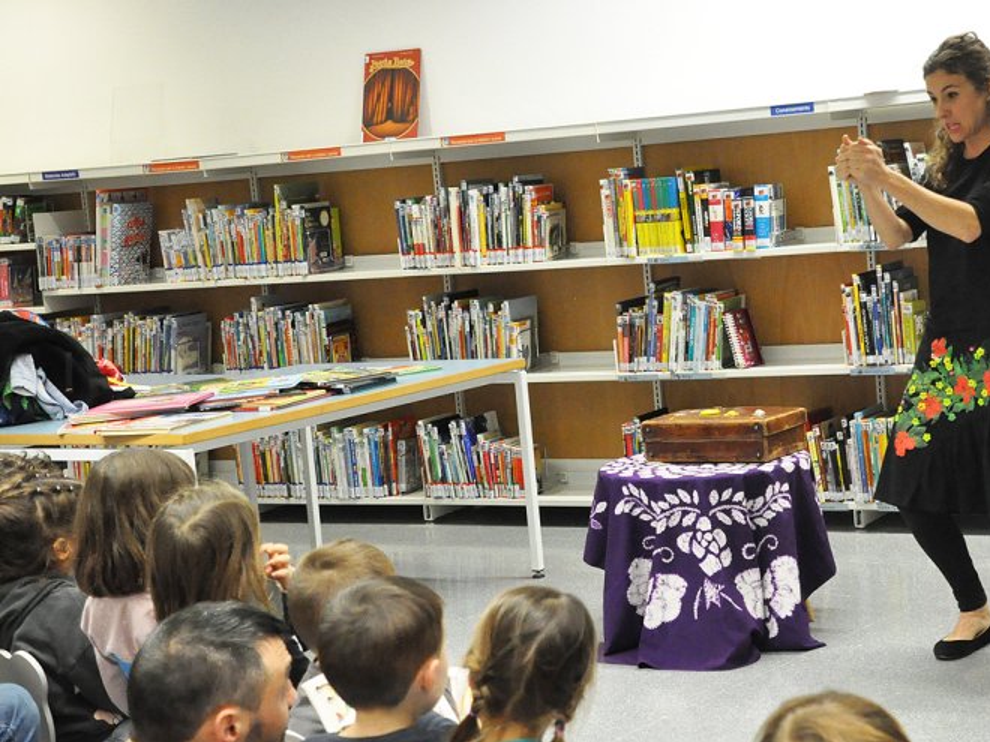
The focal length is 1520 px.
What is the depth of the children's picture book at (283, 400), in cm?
428.5
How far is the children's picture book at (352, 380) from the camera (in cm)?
457.0
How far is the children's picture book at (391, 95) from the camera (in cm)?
638.7
